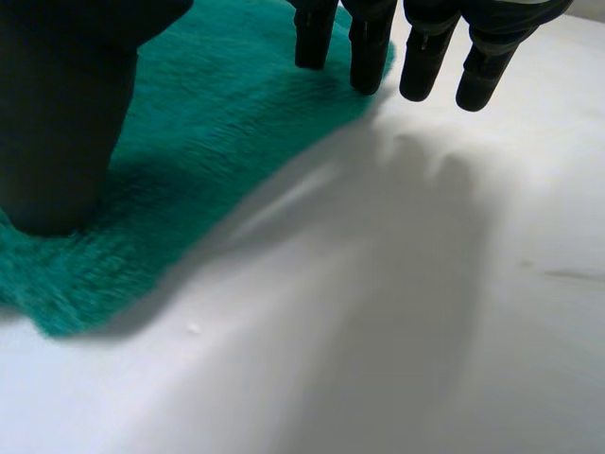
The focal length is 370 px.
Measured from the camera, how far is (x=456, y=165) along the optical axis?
0.588 feet

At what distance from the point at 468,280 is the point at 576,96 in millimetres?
215

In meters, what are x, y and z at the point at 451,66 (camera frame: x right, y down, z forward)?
(0.114, -0.118, 0.277)

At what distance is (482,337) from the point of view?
0.369ft

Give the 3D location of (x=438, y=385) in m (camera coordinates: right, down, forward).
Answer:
(0.039, 0.045, 0.104)

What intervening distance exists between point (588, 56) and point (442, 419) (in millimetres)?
390

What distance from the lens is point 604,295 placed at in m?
0.127

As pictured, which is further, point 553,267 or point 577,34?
point 577,34

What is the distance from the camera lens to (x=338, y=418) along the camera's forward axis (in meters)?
0.098

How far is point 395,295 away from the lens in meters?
0.123

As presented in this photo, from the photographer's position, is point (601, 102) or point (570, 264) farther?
point (601, 102)

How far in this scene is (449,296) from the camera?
0.123 metres

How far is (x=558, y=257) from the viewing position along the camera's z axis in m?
0.138

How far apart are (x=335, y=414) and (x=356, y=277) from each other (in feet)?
0.147

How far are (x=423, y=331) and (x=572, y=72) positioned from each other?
11.81 inches

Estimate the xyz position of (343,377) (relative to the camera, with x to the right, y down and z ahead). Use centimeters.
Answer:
(1.3, 4.4, 10.5)

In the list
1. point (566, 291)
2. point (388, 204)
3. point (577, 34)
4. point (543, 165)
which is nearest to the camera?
point (566, 291)

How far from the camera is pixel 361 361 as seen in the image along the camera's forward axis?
108mm

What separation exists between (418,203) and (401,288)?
1.81 inches

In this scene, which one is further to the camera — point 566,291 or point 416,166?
point 416,166

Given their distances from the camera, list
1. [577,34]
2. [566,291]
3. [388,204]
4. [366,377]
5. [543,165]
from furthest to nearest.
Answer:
1. [577,34]
2. [543,165]
3. [388,204]
4. [566,291]
5. [366,377]

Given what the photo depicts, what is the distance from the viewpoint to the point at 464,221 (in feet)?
0.491

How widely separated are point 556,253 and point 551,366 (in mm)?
51
